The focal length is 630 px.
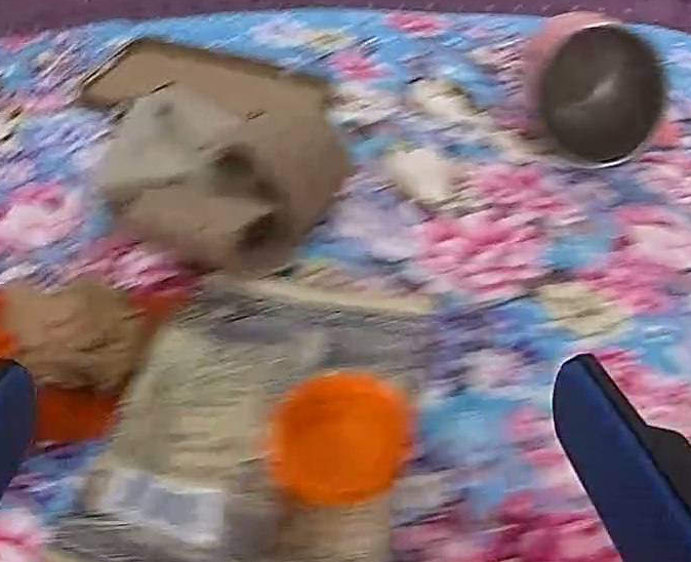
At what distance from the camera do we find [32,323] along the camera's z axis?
0.630 ft

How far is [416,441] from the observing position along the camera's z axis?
0.659 feet

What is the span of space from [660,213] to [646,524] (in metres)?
0.246

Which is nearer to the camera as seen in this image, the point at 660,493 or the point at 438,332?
the point at 660,493

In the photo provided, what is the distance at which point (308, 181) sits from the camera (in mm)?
260

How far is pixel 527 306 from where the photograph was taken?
0.246 metres

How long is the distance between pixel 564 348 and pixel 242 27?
30.8 centimetres

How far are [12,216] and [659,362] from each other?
293 mm

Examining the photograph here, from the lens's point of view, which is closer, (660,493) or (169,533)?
(660,493)

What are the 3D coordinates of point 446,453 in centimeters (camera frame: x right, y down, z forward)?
(3.3, 5.6, 19.7)

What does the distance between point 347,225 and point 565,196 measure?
0.108m

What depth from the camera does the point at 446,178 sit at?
0.306 meters

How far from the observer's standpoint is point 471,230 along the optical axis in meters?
0.282

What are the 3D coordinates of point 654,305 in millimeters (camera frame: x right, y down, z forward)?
(129, 14, 244)

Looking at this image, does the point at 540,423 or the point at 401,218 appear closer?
the point at 540,423

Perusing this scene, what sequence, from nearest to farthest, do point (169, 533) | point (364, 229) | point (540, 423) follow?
point (169, 533)
point (540, 423)
point (364, 229)

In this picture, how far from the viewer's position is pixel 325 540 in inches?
6.61

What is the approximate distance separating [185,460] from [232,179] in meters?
0.118

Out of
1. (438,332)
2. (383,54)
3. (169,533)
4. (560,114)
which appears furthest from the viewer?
(383,54)

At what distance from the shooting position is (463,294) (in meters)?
0.251

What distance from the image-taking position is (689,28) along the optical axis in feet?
3.099

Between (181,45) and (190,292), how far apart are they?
0.707 feet

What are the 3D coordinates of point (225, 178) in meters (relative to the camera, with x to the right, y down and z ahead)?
(-0.049, -0.042, 0.255)
